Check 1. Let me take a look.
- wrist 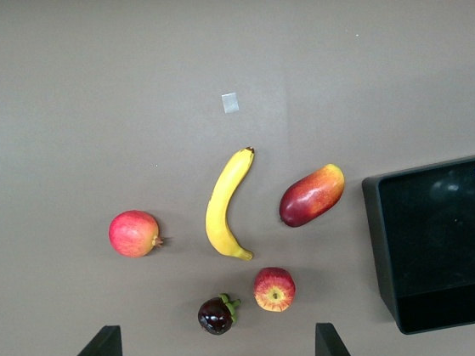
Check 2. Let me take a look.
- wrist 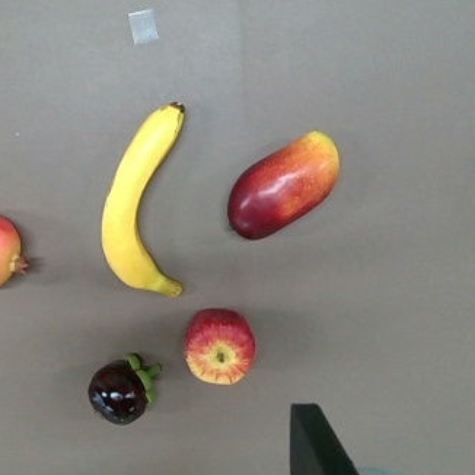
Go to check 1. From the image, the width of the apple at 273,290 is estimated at 6.6 cm.
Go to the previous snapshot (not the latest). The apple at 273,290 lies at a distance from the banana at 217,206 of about 15.8 cm.
